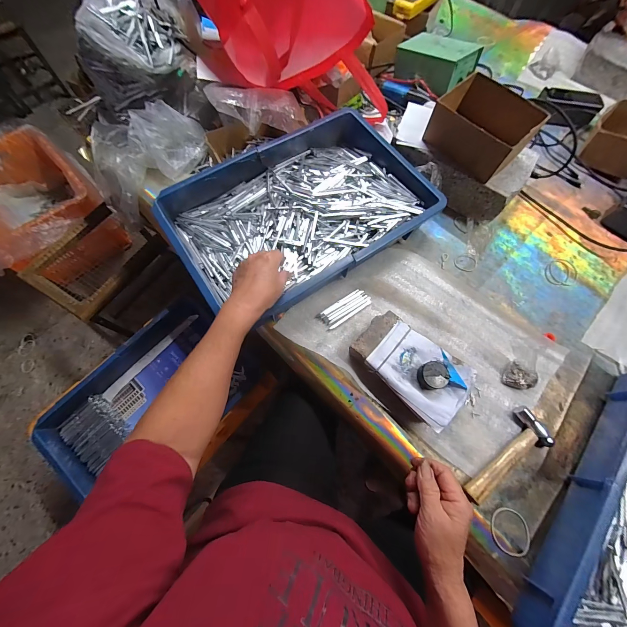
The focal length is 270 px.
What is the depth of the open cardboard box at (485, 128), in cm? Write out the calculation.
Edge pixels: (437, 101), (520, 151)
Actual size ≈ 17.3 cm
Size in pixels = sqrt((520 - 437)^2 + (151 - 101)^2) = 97 px
Distance = focal length * actual size / size in pixels = 270 * 17.3 / 97 = 48.2 cm
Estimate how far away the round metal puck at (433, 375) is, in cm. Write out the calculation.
Edge pixels: (416, 375), (449, 375)
Actual size ≈ 4.8 cm
Size in pixels = 449 - 416 = 33 px
Distance = focal length * actual size / size in pixels = 270 * 4.8 / 33 = 39.3 cm
